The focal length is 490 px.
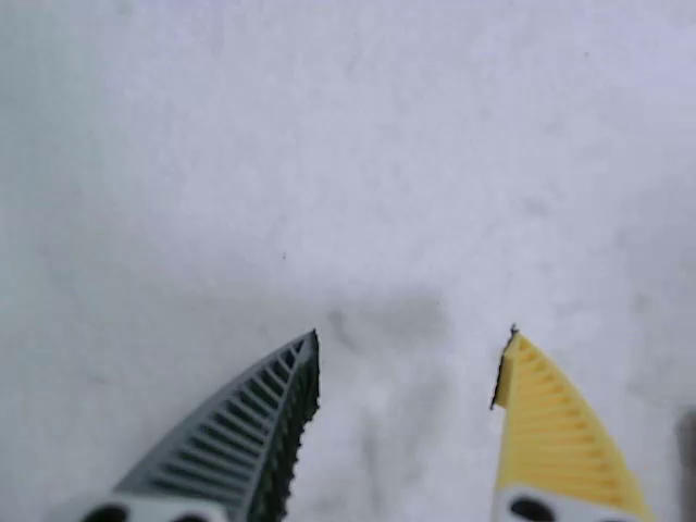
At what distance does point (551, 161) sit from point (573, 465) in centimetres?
9.0

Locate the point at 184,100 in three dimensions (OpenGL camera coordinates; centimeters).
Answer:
(-4.9, 4.8, -14.7)

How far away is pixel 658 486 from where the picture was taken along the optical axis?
139 mm

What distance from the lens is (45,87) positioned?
14.7 centimetres

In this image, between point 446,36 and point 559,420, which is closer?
point 559,420

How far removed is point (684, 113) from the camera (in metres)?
0.14

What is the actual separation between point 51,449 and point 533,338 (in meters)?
0.14

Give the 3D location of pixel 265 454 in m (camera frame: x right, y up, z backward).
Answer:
(-0.014, -0.034, -0.087)

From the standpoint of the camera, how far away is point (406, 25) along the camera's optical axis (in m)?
0.15

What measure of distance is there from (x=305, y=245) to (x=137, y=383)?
6.2cm

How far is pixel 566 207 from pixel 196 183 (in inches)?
4.27

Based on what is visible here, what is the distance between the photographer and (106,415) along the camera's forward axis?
14.2 cm

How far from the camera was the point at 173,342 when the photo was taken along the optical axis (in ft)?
0.47

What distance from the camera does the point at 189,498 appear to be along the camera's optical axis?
0.08 m

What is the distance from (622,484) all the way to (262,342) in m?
0.09

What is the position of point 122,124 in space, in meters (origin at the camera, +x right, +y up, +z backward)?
(-0.067, 0.041, -0.146)

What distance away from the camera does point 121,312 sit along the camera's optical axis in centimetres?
14.3

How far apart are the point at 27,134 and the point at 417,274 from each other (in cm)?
12.3

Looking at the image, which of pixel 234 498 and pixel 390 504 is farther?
pixel 390 504

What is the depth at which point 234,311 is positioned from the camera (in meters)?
0.14
